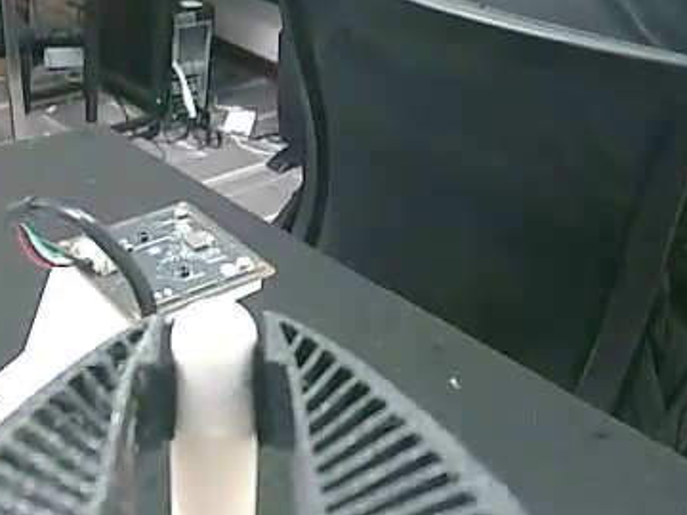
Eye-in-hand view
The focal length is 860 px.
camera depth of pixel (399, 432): 9.9 cm
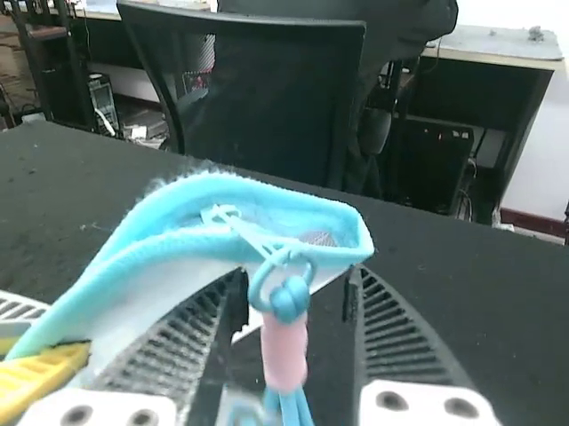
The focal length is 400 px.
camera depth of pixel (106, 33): 189.2 cm
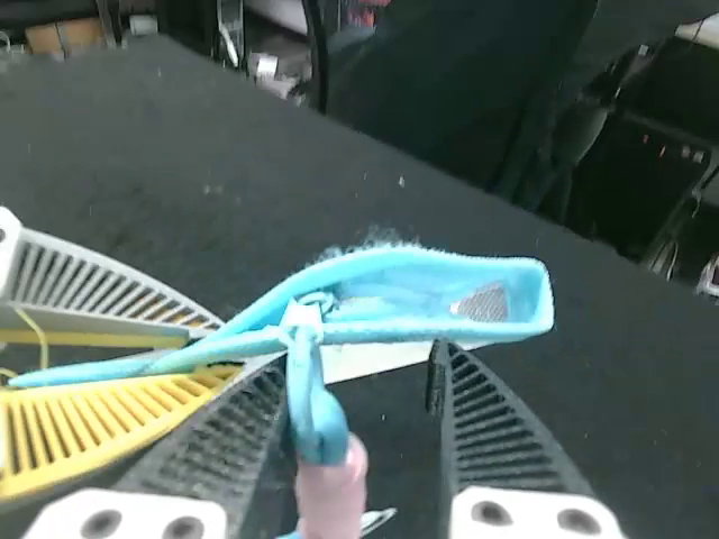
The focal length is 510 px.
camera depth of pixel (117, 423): 13.3 cm
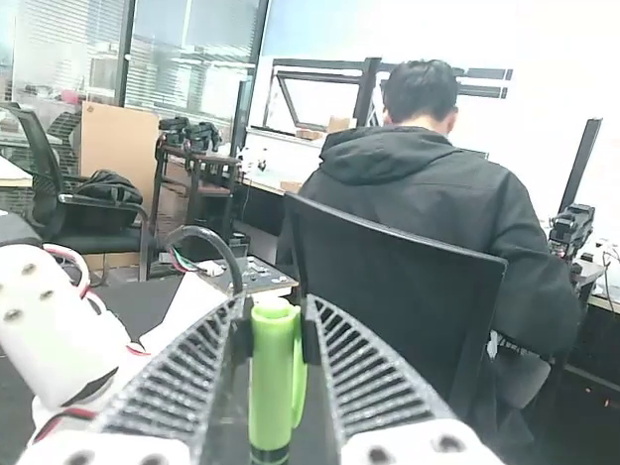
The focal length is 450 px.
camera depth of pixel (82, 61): 239.2 cm
